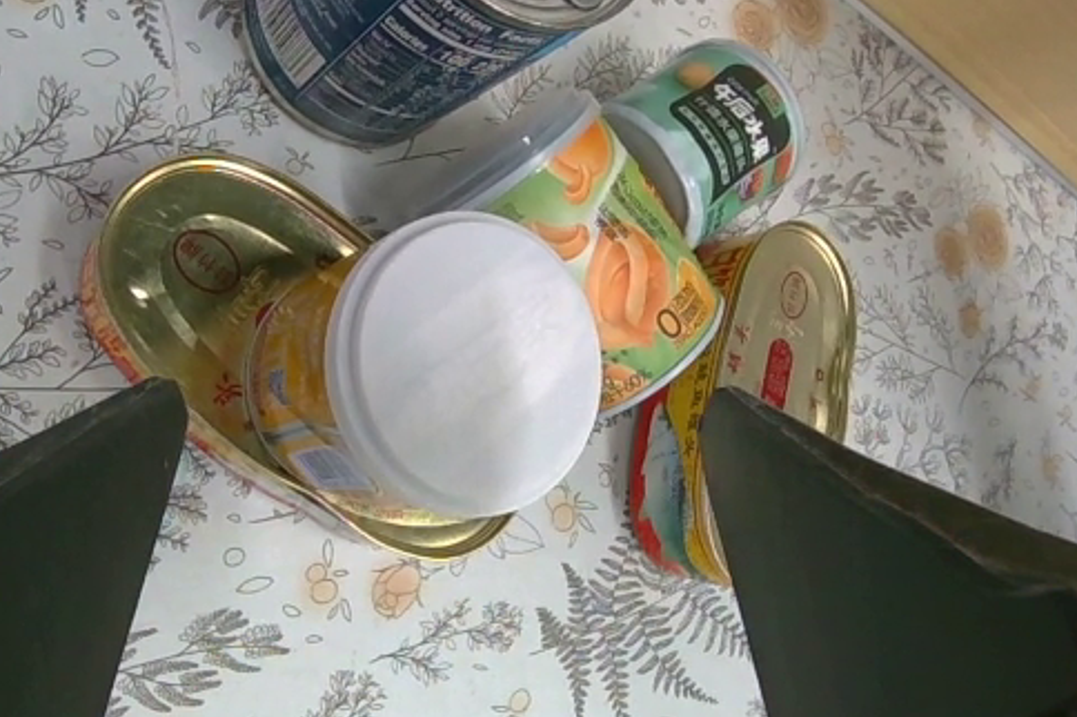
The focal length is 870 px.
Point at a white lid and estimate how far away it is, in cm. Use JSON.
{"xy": [463, 346], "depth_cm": 18.2}
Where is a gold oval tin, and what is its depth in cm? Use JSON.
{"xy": [212, 234], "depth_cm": 23.4}
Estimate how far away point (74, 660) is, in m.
0.111
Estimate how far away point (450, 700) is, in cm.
29.3
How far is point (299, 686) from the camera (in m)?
0.269
